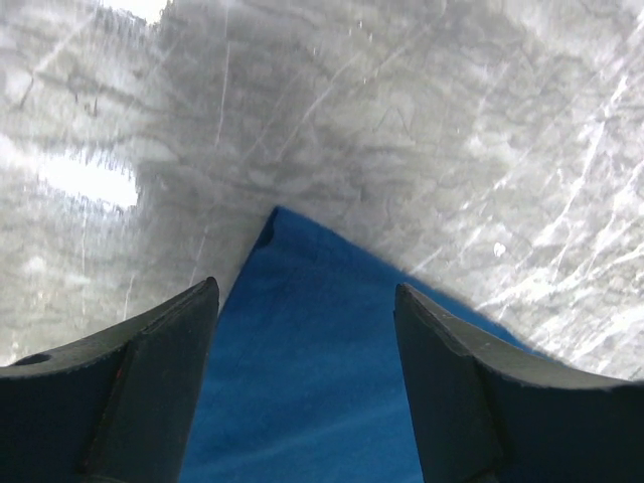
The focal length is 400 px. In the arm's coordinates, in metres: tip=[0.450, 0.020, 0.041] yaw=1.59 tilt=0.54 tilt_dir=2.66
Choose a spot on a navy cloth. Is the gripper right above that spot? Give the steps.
Navy cloth: at (303, 403)
Going straight down, the gripper lands at: (292, 263)
Offset right in the picture ~ 0.004 m
Offset up in the picture ~ -0.088 m
Picture right, in the arm's axes = (cos(yaw), sin(yaw)) = (cos(1.59), sin(1.59)) = (-0.019, 1.000)
Picture up, in the arm's axes = (-sin(yaw), cos(yaw)) = (-1.000, -0.019)
Move = offset right * picture right + offset up * picture up = 0.004 * (-0.019, 1.000) + (-0.088) * (-1.000, -0.019) = (0.088, 0.006) m
Goal = tip + move = (0.450, 0.020) + (0.088, 0.006) = (0.538, 0.026) m
Distance to move = sqrt(0.088**2 + 0.006**2) = 0.088 m
Lined up (within 0.02 m)? 0.088 >= 0.02, so no
